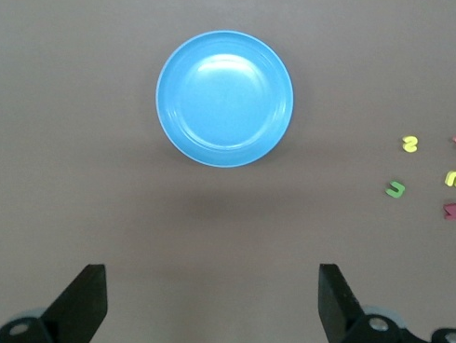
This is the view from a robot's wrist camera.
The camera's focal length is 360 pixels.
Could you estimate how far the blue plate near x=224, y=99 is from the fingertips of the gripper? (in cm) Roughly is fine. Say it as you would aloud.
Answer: Thirty-nine centimetres.
